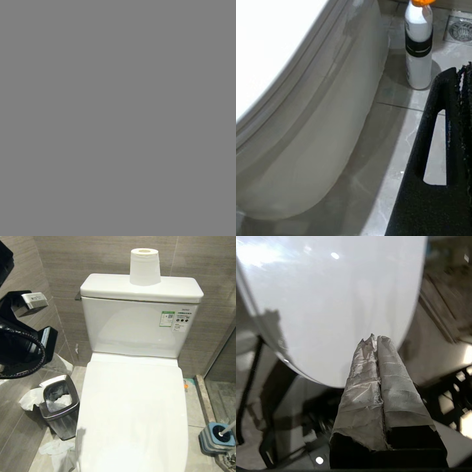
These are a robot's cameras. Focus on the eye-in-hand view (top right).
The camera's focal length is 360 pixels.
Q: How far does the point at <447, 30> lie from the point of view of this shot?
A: 970 millimeters
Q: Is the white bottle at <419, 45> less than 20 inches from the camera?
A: No
